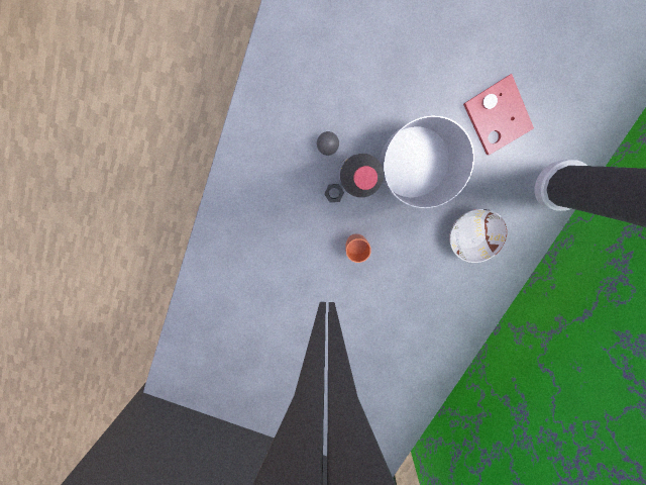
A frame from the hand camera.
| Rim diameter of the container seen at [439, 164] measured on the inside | 13.5 cm |
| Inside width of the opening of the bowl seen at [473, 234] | 9.8 cm |
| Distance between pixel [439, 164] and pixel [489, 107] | 11.5 cm |
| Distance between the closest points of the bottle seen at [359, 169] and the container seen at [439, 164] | 0.6 cm |
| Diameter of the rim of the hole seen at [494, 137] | 2.2 cm |
